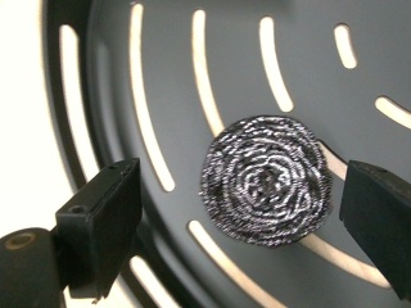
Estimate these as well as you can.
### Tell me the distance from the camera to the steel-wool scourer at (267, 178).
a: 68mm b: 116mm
b

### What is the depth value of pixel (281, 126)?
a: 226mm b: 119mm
b

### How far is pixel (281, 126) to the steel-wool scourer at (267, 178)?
23mm

